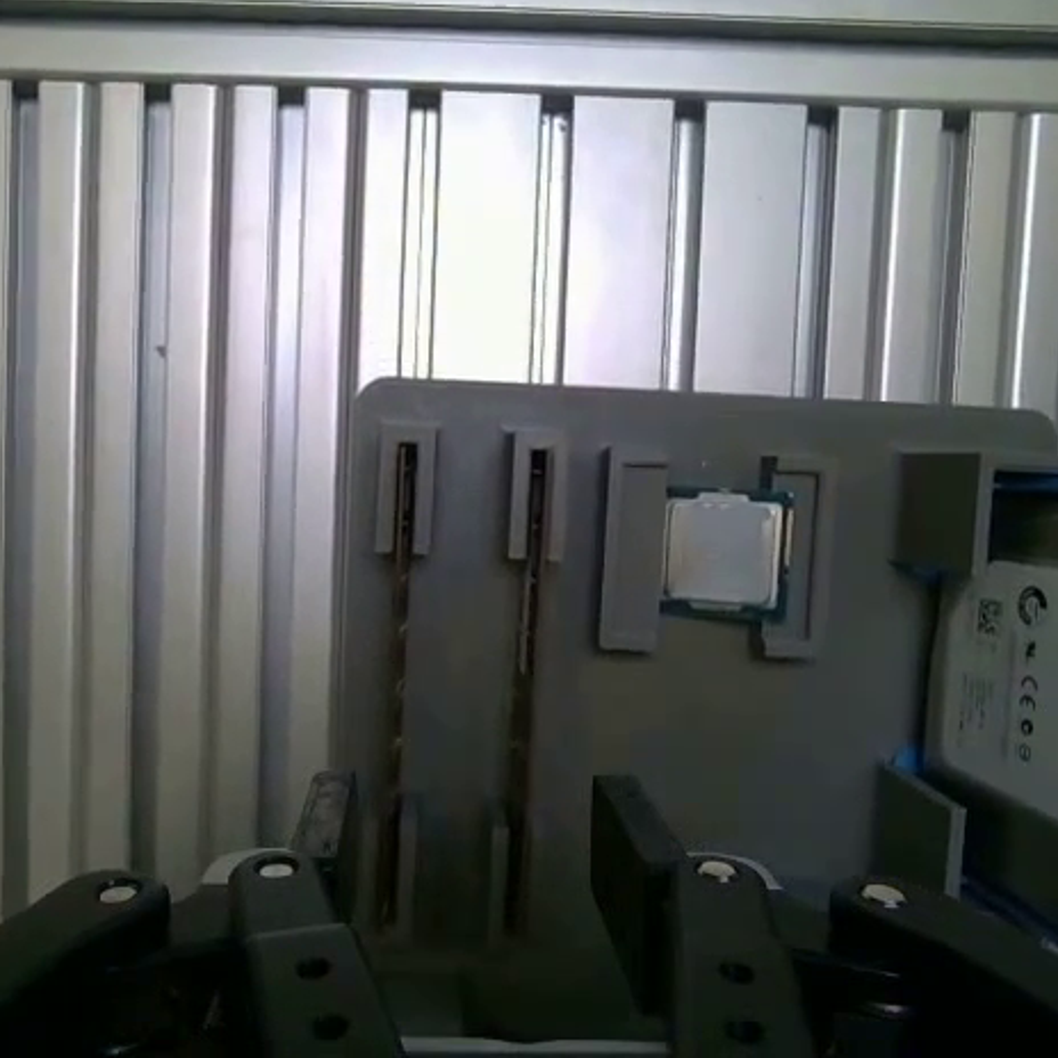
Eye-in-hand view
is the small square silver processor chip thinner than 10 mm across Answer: No.
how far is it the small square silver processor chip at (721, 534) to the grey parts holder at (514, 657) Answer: Roughly 69 mm.
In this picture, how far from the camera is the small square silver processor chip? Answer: Roughly 255 mm from the viewpoint.
